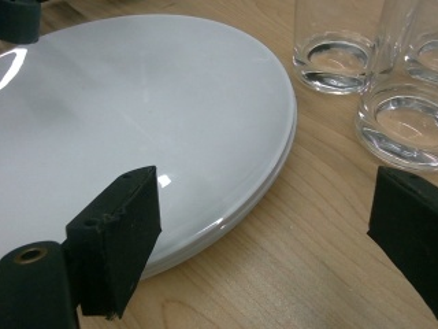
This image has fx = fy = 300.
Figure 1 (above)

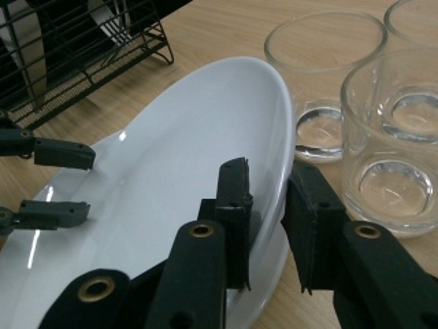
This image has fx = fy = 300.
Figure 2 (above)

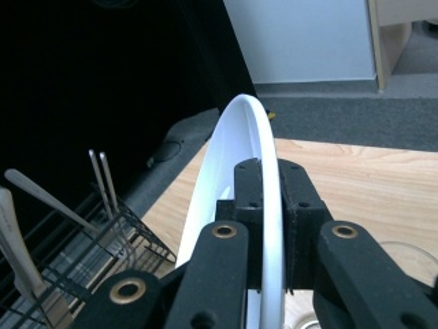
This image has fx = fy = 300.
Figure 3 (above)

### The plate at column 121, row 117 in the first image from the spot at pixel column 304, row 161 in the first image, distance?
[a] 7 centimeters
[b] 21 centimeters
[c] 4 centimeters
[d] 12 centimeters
d

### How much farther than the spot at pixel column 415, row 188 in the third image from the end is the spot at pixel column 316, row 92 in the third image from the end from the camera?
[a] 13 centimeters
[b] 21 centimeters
a

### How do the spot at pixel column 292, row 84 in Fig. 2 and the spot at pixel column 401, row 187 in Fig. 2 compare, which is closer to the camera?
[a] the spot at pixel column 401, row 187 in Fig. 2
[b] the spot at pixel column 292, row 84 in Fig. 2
a

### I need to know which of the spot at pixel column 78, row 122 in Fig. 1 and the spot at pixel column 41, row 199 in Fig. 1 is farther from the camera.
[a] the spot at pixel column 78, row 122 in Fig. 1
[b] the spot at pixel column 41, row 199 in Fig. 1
a

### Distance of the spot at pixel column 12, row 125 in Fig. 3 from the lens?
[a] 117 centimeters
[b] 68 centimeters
a

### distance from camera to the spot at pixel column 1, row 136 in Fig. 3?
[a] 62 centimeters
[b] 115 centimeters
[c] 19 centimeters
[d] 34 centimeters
b

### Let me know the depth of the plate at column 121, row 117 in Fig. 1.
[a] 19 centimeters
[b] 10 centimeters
a

